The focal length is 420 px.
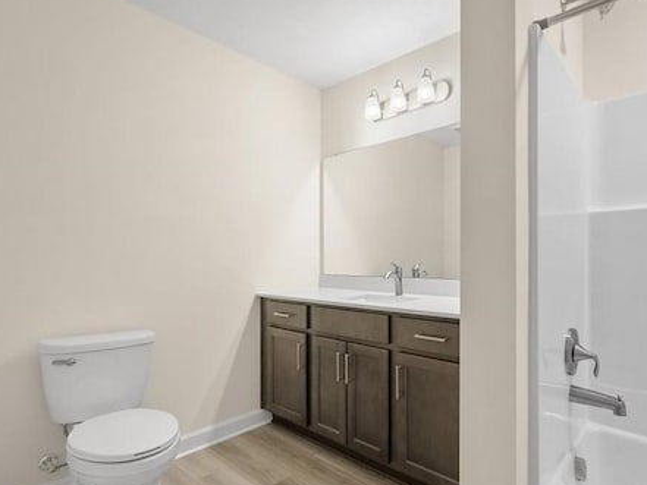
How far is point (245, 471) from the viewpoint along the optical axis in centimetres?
219

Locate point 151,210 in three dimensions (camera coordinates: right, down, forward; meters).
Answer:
(-0.90, -0.17, 2.37)

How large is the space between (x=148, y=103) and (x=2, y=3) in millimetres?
637

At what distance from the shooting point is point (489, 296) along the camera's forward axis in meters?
1.11

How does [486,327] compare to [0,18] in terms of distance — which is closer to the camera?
[486,327]

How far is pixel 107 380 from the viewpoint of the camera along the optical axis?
2.00m

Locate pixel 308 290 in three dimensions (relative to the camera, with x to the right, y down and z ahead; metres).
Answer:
(-0.09, 0.34, 2.93)

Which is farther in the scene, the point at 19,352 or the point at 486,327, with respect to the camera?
the point at 19,352

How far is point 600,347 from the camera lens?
5.50 feet

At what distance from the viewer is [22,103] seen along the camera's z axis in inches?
79.7

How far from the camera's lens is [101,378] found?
199cm

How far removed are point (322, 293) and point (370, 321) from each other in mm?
725

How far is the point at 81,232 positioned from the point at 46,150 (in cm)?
39

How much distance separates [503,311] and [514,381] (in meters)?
0.19

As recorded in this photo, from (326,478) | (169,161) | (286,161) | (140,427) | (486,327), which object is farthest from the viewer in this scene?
(286,161)

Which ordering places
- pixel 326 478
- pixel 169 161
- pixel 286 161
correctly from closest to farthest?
1. pixel 326 478
2. pixel 169 161
3. pixel 286 161

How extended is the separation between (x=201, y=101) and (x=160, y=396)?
5.50ft

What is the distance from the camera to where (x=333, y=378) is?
2.28m

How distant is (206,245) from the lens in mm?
2574

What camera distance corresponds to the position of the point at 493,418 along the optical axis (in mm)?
1089

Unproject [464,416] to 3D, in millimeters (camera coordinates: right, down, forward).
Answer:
(419, 517, 1169)

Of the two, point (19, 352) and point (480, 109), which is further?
point (19, 352)

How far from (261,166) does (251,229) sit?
1.40ft
